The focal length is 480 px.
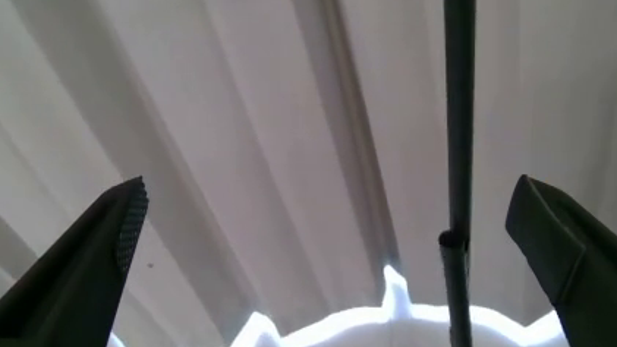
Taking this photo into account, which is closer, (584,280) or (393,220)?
(584,280)

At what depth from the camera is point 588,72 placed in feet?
2.42

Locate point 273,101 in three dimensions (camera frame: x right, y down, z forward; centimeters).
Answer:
(-5.9, -11.8, 79.7)

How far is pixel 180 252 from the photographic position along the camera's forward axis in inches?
39.76

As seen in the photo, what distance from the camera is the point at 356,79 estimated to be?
0.81 meters

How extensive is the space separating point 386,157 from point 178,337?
71.6 cm

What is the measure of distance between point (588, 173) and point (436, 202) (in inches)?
10.47

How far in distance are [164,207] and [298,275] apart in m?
0.34

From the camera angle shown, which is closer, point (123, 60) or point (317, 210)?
point (123, 60)

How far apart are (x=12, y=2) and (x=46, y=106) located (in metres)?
0.17

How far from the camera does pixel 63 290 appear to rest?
0.527 feet

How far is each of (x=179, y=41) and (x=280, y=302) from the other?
666mm

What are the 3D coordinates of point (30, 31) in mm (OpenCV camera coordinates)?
(-410, -209, 696)

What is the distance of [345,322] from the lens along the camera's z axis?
45.99 inches

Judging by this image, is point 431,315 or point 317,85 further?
point 431,315

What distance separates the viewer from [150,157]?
0.86 metres

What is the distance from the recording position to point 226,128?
2.715 feet

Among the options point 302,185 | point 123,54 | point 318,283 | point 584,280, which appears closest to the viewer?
point 584,280

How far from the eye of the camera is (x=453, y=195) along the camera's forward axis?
398mm

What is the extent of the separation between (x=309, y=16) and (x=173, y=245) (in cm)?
55.5

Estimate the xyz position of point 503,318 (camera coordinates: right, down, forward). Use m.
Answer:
(0.447, 0.334, 1.087)

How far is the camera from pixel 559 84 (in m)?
0.75

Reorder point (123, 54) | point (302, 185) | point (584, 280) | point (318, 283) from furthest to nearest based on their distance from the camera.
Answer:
point (318, 283), point (302, 185), point (123, 54), point (584, 280)
